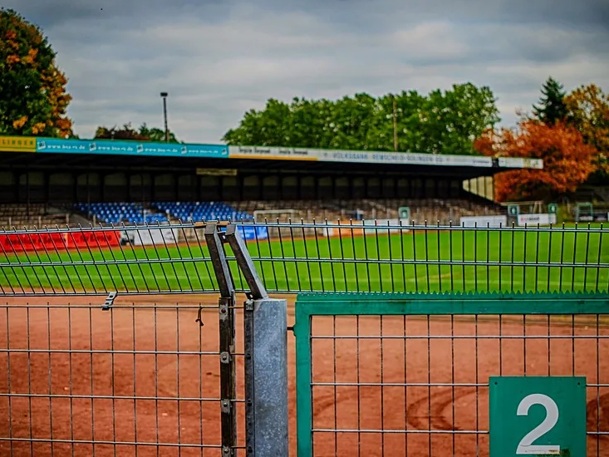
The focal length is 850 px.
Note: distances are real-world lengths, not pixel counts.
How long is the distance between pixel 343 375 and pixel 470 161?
4592 cm

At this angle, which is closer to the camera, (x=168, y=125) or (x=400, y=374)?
(x=400, y=374)

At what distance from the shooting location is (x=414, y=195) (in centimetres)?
5816

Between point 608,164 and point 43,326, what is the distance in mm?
69382

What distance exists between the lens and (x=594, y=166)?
7001 centimetres

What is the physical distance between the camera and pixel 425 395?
29.2 ft

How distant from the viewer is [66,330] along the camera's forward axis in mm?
13411

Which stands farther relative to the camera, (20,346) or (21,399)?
(20,346)

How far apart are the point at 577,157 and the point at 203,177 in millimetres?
35410

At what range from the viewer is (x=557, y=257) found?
82.4ft

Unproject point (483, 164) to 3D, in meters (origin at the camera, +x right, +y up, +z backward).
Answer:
(11.58, 4.12, -55.28)

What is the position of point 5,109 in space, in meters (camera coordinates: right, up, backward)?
(-17.50, 6.98, -49.73)

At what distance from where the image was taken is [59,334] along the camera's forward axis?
1336cm

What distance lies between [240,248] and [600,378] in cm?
701

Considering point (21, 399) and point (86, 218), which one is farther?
point (86, 218)

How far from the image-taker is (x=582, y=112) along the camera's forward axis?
76.5 m

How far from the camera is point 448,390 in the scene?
895cm

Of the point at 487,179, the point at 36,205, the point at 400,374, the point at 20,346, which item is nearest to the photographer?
the point at 400,374

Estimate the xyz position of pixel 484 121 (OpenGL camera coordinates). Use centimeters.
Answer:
(1659, 982, -7853)

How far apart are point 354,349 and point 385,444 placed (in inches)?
162

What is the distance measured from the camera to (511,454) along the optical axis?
161 inches

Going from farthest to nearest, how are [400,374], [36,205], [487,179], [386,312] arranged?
[487,179] → [36,205] → [400,374] → [386,312]

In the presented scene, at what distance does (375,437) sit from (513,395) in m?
3.92
